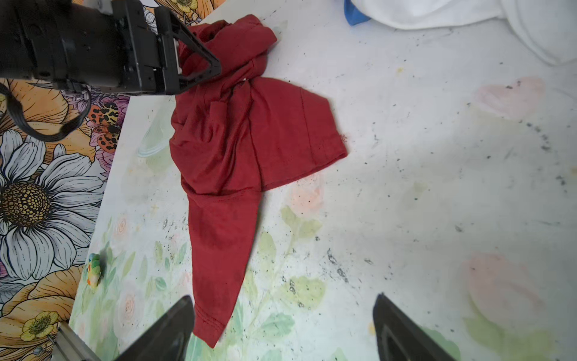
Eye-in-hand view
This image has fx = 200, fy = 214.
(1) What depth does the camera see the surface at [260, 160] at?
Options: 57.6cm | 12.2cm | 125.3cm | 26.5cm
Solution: 26.5cm
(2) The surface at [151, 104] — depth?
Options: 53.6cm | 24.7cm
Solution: 53.6cm
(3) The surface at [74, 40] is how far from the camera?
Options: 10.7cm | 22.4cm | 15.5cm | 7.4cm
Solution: 15.5cm
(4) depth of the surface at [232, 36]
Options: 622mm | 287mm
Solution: 287mm
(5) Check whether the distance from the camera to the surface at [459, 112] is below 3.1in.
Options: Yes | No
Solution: No
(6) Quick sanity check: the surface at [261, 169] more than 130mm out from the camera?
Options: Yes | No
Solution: Yes
